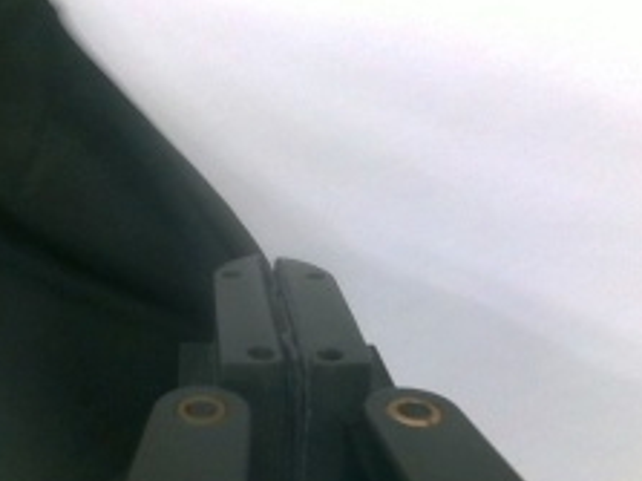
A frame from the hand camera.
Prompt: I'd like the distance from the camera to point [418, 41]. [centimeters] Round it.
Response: The camera is 18 cm from point [418, 41].

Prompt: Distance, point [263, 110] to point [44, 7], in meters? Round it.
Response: About 0.08 m.

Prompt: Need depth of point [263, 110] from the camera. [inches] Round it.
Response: Depth: 6 in.

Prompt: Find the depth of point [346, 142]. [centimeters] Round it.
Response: It's 16 cm away.

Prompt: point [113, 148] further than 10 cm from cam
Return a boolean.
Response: True

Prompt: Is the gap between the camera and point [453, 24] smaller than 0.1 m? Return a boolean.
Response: False

